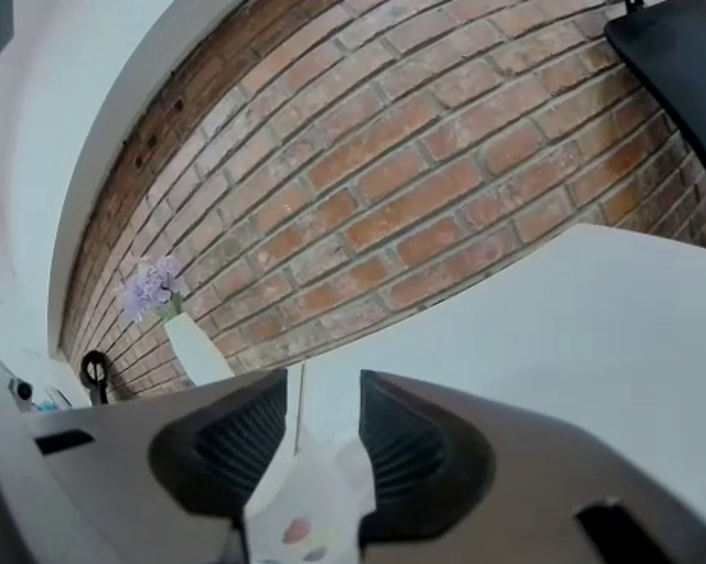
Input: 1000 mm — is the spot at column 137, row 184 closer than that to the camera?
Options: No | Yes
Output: Yes
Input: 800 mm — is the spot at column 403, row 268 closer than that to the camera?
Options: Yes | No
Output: Yes
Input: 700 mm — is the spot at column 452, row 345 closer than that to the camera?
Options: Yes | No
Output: Yes
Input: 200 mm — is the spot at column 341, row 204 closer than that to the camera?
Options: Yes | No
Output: No
